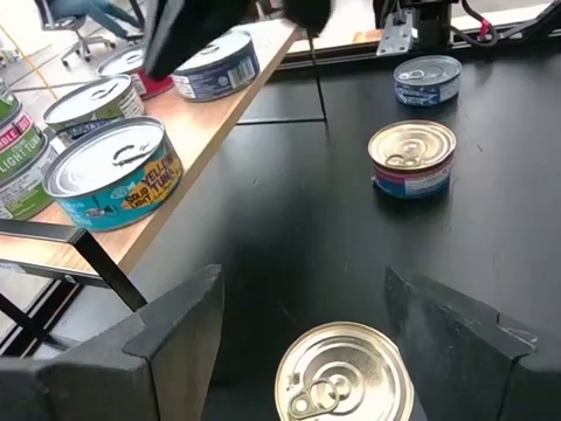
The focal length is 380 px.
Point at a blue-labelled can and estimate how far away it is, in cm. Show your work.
Location: (427, 76)
Endpoints: (395, 80), (458, 80)
Size in the image = 458 - 395 = 63 px
Actual size ≈ 8.0 cm
Depth = focal length * actual size / size in the image = 380 * 8.0 / 63 = 48.3 cm
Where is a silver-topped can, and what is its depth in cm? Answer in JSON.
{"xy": [341, 378], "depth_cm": 23.9}
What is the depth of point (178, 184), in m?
0.256
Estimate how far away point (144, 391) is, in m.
0.055
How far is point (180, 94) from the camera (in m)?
0.360
